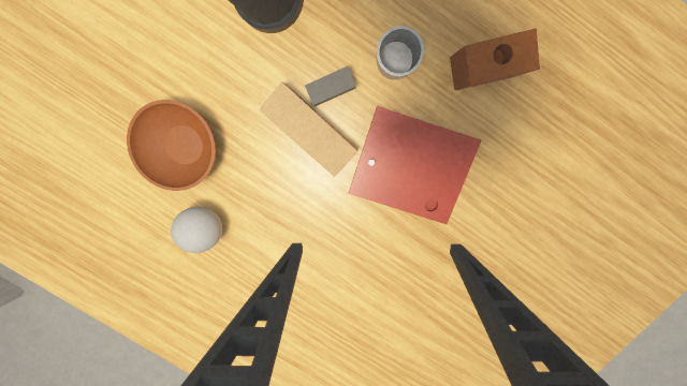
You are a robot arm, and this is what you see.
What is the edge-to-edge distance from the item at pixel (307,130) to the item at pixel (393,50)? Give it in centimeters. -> 9
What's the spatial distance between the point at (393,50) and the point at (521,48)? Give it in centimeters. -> 15
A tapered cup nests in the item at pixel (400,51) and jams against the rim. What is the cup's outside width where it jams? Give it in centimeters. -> 5
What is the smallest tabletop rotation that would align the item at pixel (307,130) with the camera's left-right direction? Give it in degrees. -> 42
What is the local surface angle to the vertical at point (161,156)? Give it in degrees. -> 55
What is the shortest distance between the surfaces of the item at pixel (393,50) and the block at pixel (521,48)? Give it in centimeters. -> 4
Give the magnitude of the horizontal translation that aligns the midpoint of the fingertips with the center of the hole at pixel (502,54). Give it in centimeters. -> 20
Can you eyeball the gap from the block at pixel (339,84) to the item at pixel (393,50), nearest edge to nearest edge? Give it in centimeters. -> 3
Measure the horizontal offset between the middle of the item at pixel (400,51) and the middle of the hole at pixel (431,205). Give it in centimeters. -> 20
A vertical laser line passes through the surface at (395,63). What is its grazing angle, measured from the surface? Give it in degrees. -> 90
